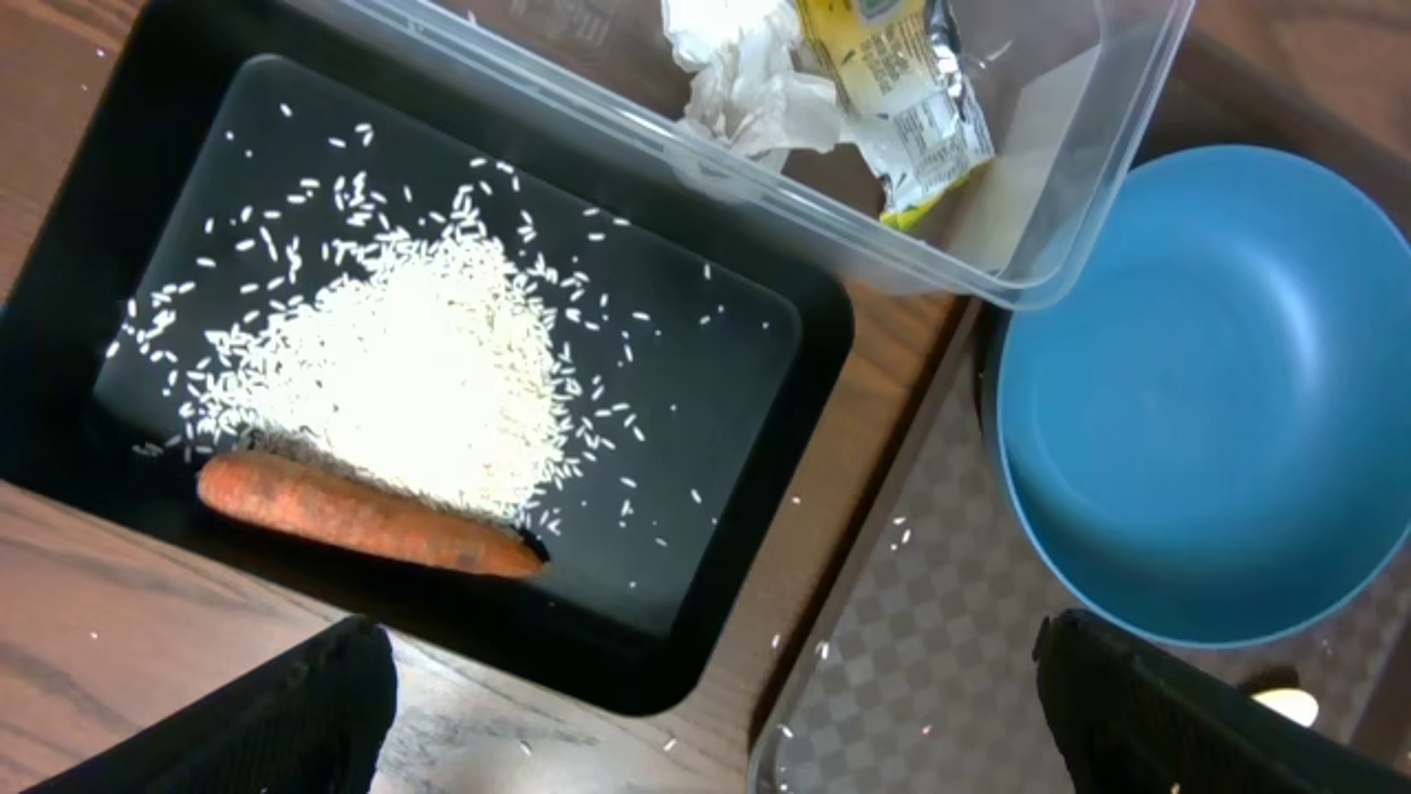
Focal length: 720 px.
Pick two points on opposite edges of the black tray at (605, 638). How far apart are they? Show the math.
True size ≈ 27.8 cm
Edges: (55, 205), (785, 483)
Apparent size = √((785 − 55)² + (483 − 205)²) = 781 px
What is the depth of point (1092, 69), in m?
0.254
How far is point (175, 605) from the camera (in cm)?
28.4
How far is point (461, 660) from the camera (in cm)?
29.9
